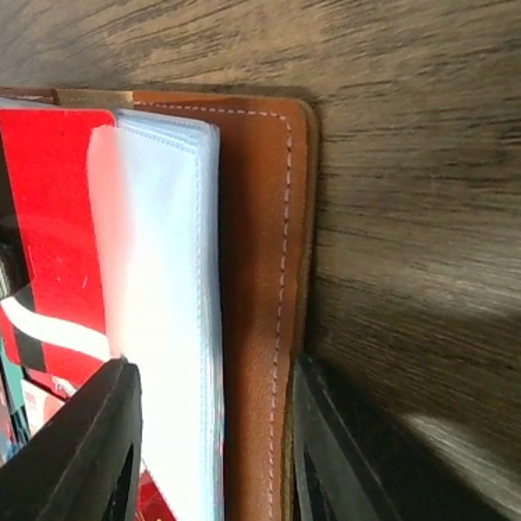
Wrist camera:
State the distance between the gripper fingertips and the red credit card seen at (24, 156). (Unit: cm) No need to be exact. 8 centimetres.
